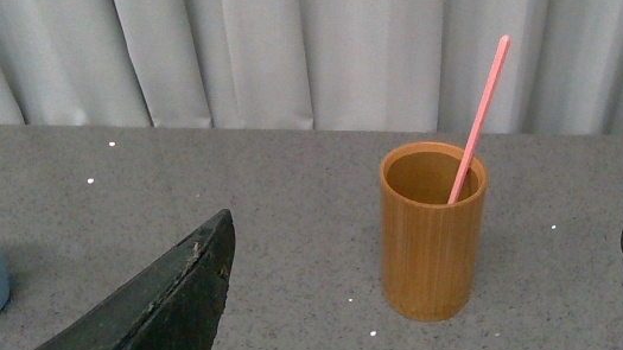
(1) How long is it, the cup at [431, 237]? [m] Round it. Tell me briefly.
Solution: At full length, the cup at [431, 237] measures close to 0.15 m.
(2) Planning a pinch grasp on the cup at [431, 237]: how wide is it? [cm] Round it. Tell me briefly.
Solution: The cup at [431, 237] is roughly 7 cm across.
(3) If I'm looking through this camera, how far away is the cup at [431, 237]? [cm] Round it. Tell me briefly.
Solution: The cup at [431, 237] is at a depth of 35 cm.
